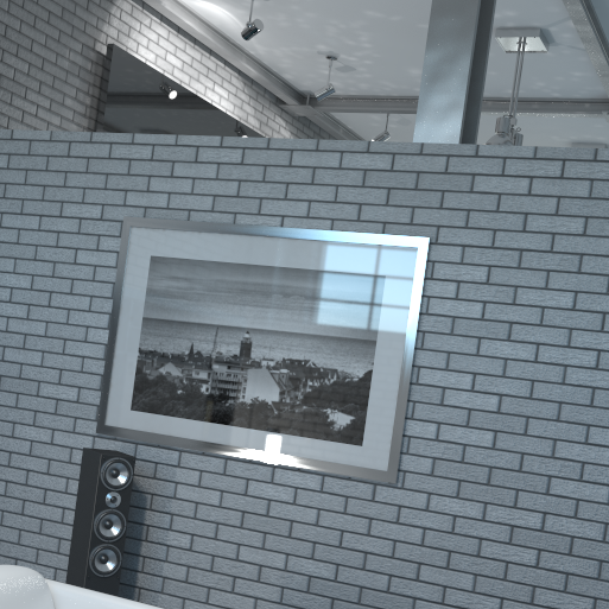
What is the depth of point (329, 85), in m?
8.078
